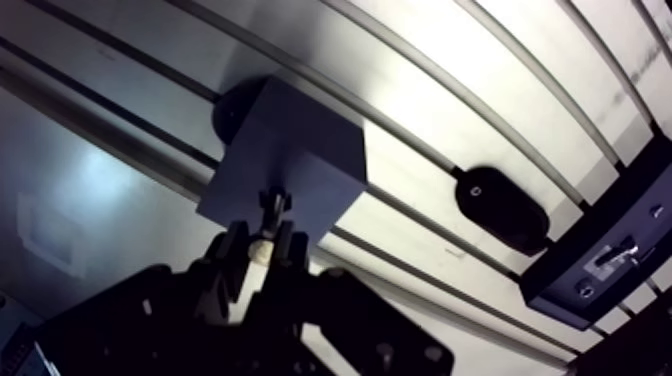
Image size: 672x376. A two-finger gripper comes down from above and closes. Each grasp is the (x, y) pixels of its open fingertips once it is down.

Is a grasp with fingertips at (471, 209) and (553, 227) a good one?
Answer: No

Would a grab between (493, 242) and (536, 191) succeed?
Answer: Yes

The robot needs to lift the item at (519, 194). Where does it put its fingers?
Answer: [[477, 250], [547, 178]]

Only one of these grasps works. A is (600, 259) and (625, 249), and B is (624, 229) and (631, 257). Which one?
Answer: B

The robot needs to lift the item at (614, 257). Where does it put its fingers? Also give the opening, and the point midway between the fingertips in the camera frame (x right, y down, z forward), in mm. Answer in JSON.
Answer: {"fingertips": [[610, 240], [622, 261]], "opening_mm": 48, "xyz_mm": [290, 54, 308]}

